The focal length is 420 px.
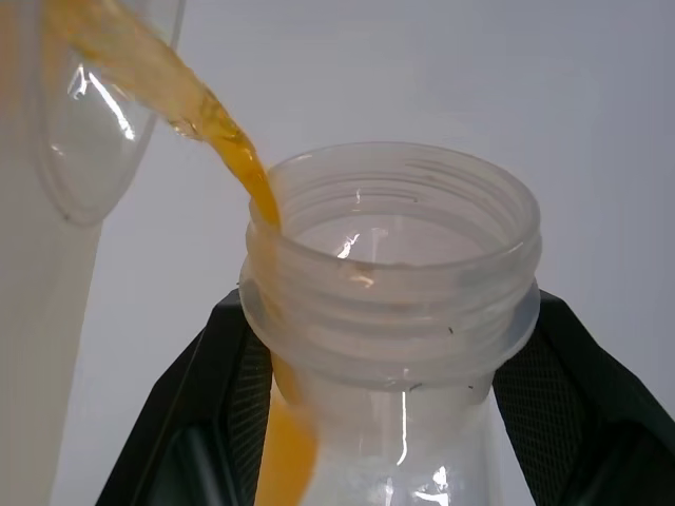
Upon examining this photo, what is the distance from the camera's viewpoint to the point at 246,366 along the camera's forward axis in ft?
0.22

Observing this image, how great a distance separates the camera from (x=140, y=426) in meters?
0.06

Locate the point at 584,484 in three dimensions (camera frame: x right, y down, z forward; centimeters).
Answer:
(3.9, 3.5, 6.3)

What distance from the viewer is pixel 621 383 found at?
0.208ft

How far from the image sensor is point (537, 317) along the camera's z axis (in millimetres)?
75

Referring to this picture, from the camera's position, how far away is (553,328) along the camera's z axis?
0.07 meters

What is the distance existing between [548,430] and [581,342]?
1.6cm

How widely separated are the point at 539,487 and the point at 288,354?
0.160 ft

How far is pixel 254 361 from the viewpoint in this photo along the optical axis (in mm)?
70

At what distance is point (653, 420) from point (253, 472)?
6.3cm

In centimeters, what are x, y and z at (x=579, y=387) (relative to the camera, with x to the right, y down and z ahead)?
(3.8, 2.1, 6.3)

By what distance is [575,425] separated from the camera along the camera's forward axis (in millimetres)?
63

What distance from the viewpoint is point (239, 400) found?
0.213 ft

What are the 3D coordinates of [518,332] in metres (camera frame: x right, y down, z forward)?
(0.034, 0.015, 0.075)

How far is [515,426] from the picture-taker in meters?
0.08
